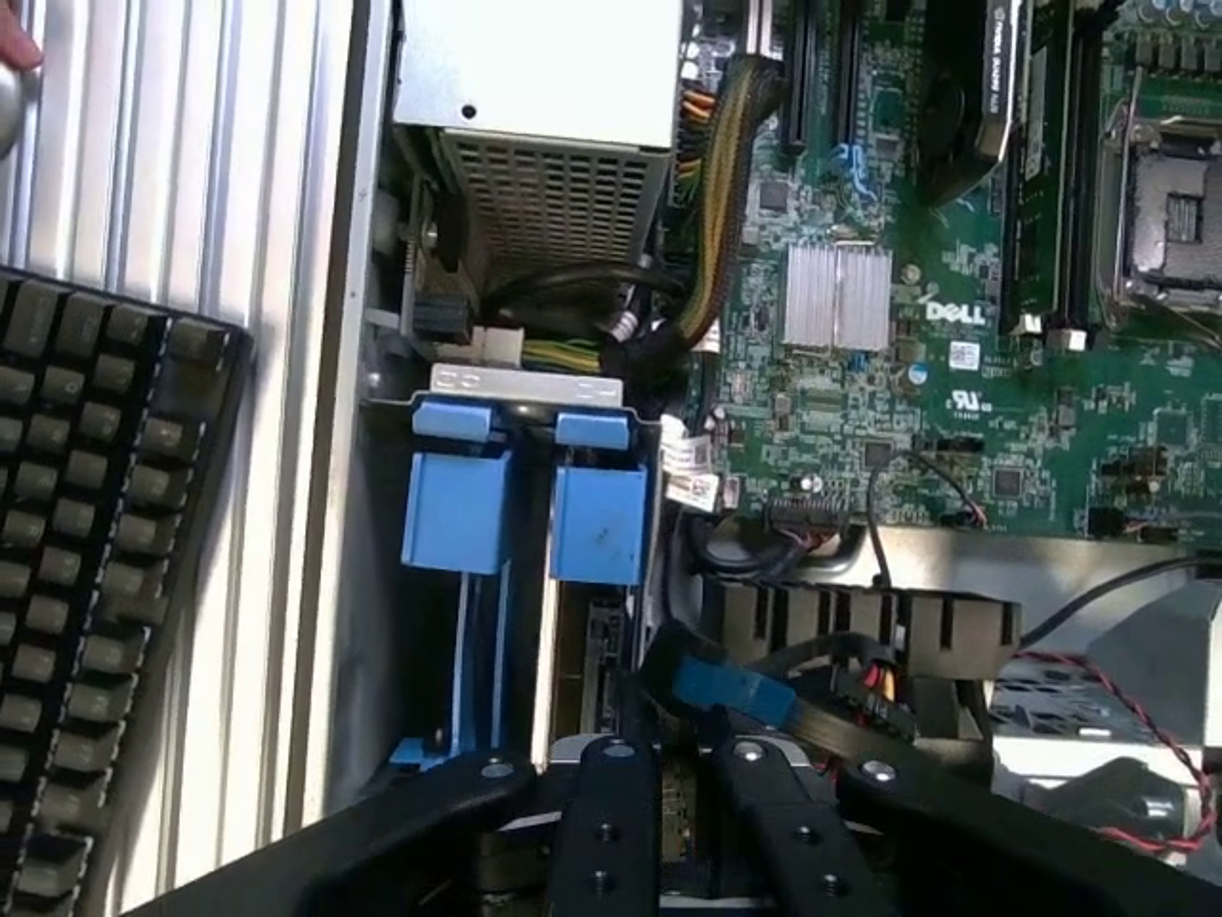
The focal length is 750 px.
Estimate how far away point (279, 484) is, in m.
0.330
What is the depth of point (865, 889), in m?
0.074
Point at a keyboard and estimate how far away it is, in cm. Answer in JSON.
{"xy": [121, 390], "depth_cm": 29.1}
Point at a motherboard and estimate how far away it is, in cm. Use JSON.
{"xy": [1020, 329], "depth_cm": 30.8}
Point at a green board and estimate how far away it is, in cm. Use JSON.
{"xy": [808, 419], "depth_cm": 31.8}
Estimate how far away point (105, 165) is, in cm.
32.8
